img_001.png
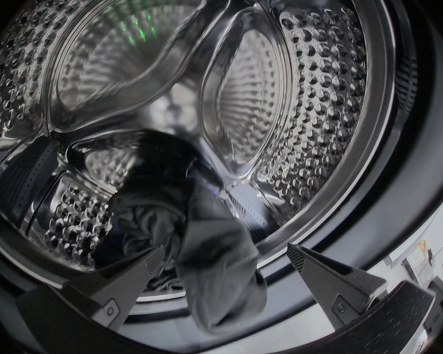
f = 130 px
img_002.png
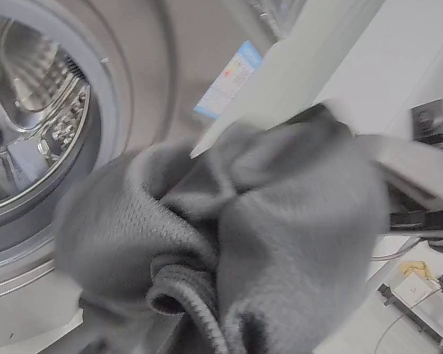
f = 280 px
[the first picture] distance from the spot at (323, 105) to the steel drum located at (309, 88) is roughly 4.6 centimeters
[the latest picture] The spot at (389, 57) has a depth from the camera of 210.7 centimeters.
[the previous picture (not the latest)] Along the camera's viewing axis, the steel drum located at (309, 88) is 20.5 centimeters out.
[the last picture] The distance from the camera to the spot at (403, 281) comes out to 204.1 centimeters.
